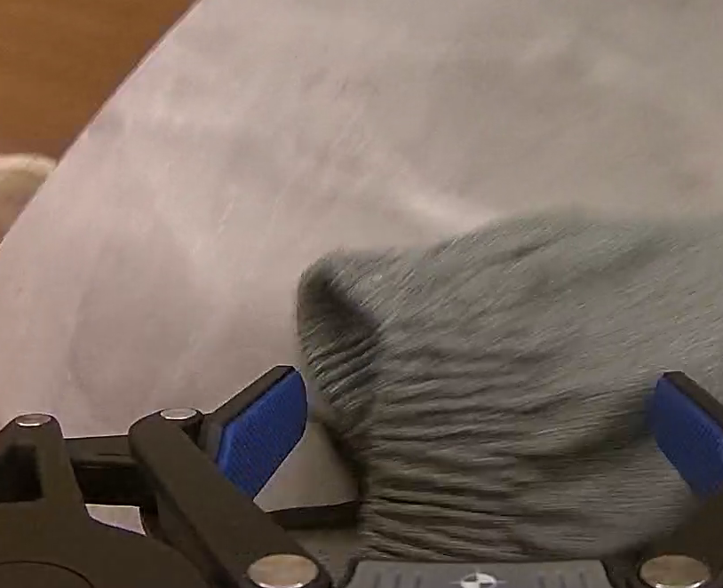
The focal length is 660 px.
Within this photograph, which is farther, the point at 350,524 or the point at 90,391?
the point at 90,391

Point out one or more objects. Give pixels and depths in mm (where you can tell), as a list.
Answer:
- grey marble table (487, 27): 322 mm
- grey trousers (709, 303)

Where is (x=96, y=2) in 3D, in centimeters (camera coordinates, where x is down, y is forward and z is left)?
(-52.4, 109.7, 52.0)

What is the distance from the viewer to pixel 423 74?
29.9 centimetres

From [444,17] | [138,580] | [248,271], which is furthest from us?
[444,17]

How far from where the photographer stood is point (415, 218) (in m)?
0.253

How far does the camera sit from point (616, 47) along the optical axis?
1.065 feet

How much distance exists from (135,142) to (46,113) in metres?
0.828

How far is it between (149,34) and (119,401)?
1.016 m

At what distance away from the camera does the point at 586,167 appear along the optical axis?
273 millimetres

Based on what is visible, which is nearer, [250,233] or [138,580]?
[138,580]

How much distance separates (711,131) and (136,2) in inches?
43.26

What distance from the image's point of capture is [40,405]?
0.203 metres

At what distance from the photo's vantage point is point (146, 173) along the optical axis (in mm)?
258

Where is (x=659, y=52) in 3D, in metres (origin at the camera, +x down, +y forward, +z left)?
(-0.133, 0.325, -0.163)

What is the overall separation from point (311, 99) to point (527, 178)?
0.101 m

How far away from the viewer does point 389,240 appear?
0.247 m

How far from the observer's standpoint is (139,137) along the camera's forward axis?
0.269 metres
